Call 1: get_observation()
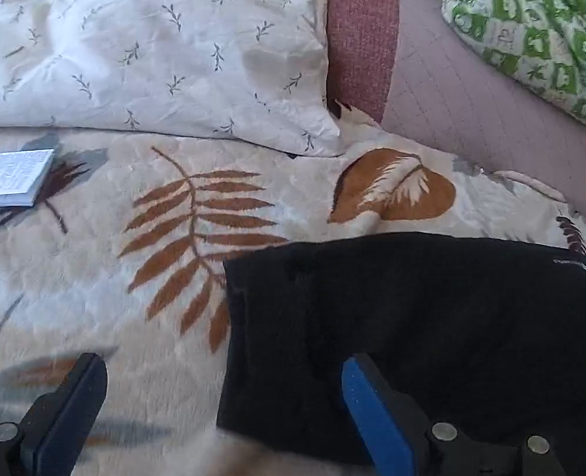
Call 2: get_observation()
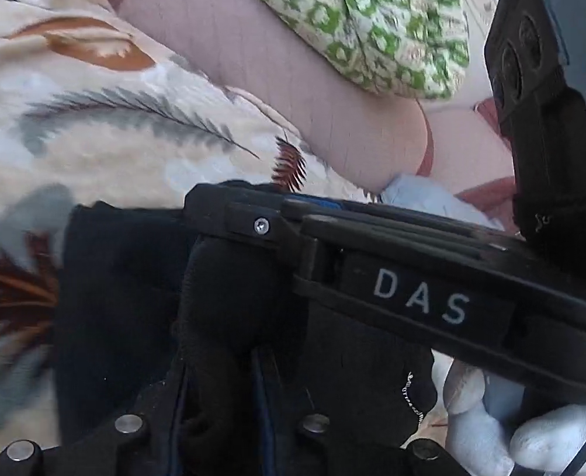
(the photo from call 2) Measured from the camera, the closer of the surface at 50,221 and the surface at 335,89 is the surface at 50,221.
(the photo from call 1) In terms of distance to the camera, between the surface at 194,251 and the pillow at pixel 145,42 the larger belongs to the pillow at pixel 145,42.
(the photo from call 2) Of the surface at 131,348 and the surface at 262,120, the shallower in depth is the surface at 131,348.
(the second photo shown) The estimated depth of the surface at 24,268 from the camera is 0.133 m.
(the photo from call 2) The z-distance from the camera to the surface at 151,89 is 0.305 m.
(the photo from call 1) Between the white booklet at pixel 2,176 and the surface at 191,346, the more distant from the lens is the white booklet at pixel 2,176.
